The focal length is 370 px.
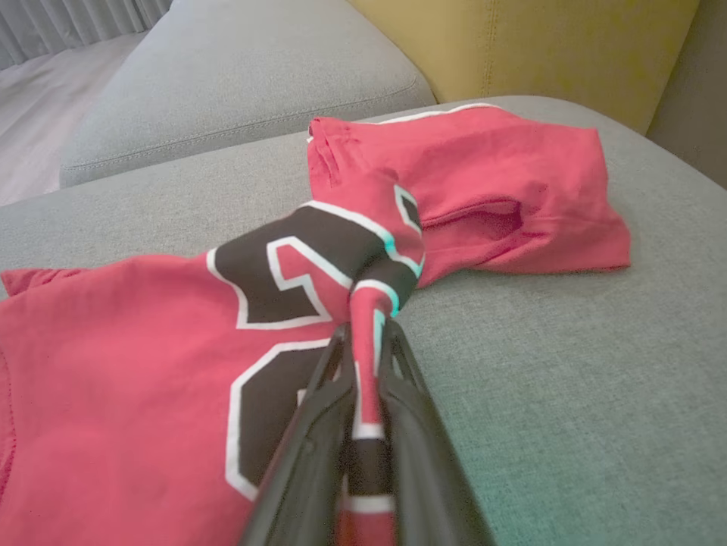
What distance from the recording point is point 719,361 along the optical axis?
159 mm

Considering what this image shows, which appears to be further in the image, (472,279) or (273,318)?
(472,279)

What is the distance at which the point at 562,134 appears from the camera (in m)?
0.220

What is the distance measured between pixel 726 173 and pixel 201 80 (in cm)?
74.4

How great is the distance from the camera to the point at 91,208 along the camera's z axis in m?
0.298

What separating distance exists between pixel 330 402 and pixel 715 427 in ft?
0.547

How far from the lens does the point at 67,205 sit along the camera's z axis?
31.4 centimetres

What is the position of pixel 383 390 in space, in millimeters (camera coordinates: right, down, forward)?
(4, 24, 75)

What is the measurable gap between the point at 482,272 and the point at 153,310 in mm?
156

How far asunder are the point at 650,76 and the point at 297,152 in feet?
1.662

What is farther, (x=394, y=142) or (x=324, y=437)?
(x=394, y=142)

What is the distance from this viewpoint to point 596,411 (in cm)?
14.8

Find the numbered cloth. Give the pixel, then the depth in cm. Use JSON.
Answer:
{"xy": [303, 281], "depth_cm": 10.0}

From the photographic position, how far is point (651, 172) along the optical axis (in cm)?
27.4

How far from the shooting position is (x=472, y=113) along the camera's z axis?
0.282 m

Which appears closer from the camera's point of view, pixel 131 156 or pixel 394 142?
pixel 394 142

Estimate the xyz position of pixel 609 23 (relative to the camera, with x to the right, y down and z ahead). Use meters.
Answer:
(0.290, -0.294, 0.449)

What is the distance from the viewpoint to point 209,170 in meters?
0.326
